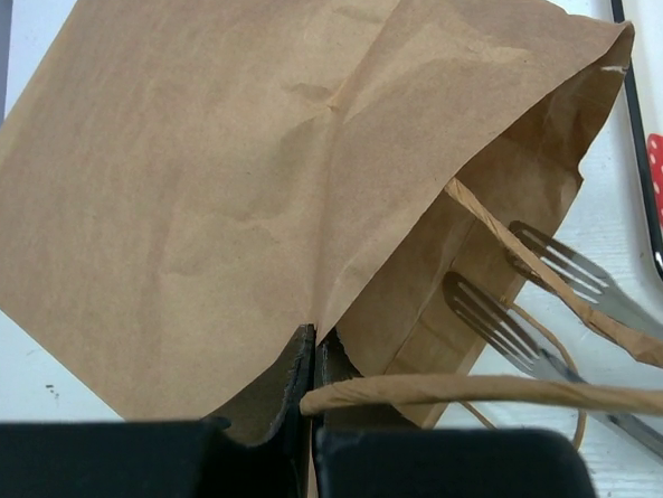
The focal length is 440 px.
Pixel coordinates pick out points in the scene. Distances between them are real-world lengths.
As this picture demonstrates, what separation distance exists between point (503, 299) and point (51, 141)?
12.26 inches

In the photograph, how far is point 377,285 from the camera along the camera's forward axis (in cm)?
28.6

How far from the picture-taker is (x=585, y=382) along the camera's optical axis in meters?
0.273

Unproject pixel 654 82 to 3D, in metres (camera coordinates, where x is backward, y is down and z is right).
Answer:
(-0.293, -0.116, 0.224)

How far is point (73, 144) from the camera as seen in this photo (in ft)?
0.899

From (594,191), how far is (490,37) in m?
0.198

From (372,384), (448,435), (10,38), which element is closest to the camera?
(448,435)

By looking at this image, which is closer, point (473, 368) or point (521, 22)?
point (521, 22)

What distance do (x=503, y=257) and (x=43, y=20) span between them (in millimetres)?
505

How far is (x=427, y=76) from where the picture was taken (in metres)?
0.145

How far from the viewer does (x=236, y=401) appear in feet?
0.279

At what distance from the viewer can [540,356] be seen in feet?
0.928

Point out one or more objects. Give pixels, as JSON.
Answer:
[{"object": "twisted handle", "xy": [486, 388]}]

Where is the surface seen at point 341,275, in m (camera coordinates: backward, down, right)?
(-0.127, 0.008, 0.003)

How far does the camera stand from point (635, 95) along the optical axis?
0.285 metres

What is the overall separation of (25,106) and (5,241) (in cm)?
9.2

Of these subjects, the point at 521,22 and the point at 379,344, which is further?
the point at 379,344

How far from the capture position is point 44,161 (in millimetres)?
279
